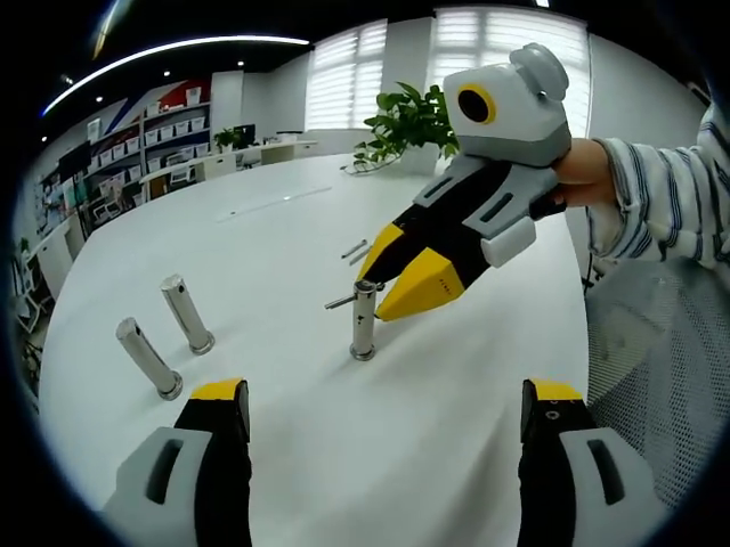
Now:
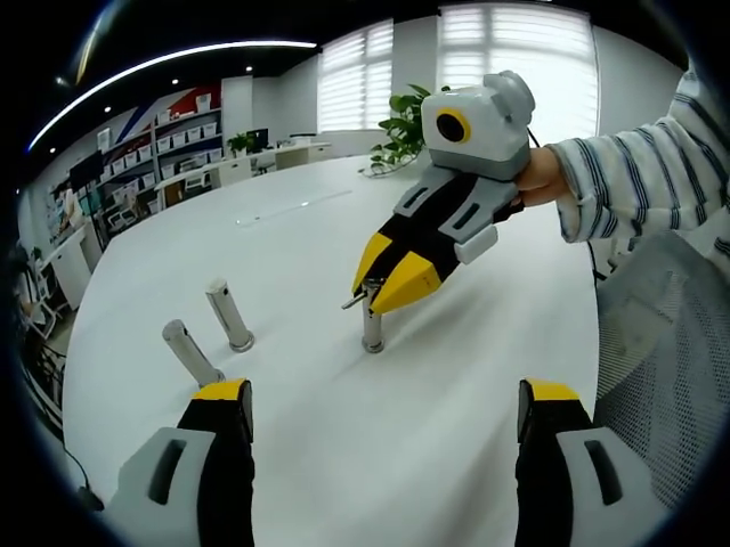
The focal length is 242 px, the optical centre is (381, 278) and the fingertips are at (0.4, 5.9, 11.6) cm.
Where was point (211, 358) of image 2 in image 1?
[168, 360]
